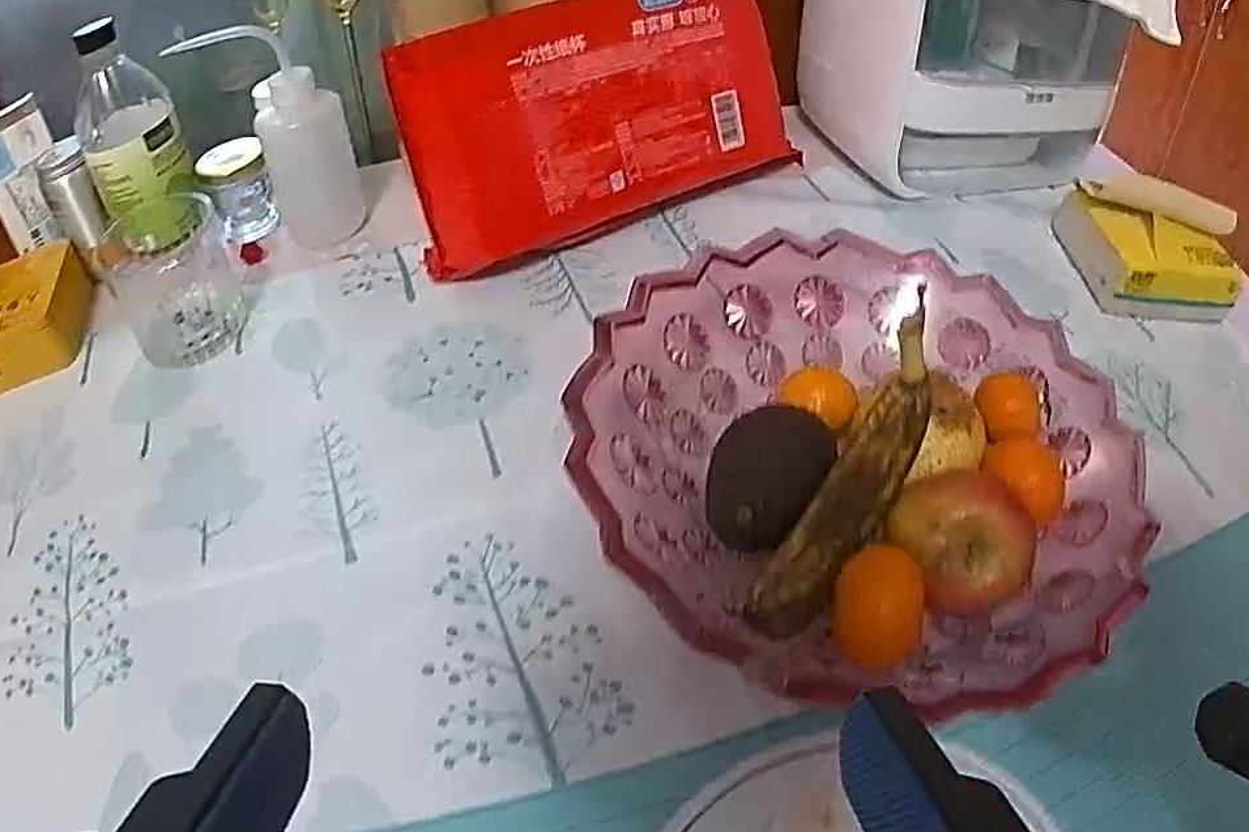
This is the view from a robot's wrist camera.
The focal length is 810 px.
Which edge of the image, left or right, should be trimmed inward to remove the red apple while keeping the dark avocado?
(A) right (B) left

(A) right

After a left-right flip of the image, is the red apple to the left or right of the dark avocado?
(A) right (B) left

(B) left

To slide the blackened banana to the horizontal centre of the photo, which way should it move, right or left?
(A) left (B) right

(A) left

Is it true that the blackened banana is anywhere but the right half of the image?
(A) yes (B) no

(B) no

